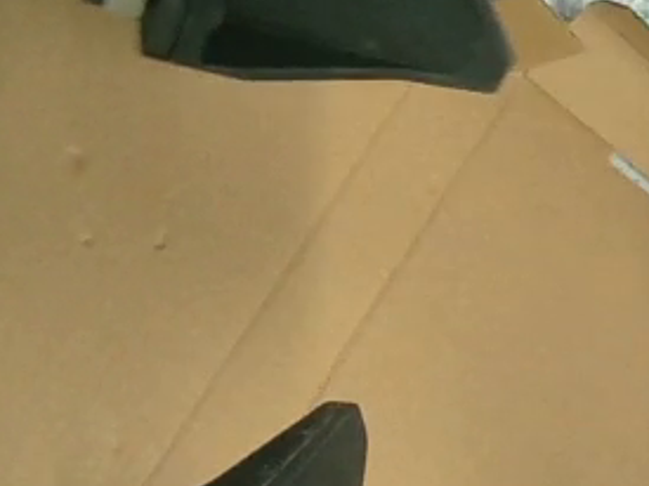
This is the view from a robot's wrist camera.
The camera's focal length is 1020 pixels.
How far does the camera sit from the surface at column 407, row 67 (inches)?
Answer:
9.3 inches
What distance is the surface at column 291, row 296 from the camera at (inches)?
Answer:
12.1 inches
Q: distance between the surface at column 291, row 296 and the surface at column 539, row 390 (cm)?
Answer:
9.1 centimetres
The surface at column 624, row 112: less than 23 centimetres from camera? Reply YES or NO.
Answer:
NO
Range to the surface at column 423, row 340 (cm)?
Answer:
32.1 centimetres
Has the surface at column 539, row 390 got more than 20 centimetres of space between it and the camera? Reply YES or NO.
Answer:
YES
